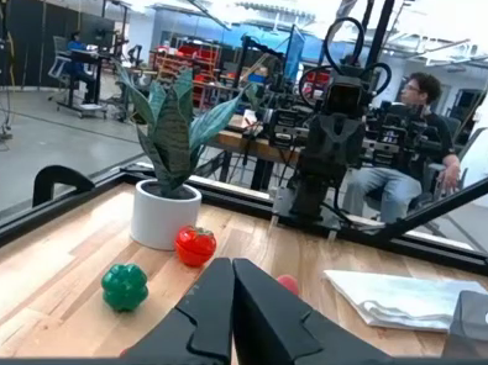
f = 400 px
Prompt: Checking: how far is the small red tomato at 194,242 from my camera right now?
Response: around 51.6 cm

Prompt: Checking: how far is the pot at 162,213 from my camera right now?
Response: around 54.5 cm

Prompt: How far left or right should I steer the arm to line up with the pot?
Response: 6.4 cm to the left

Prompt: hmm, the small red tomato at 194,242... left of my hand or right?
Response: left

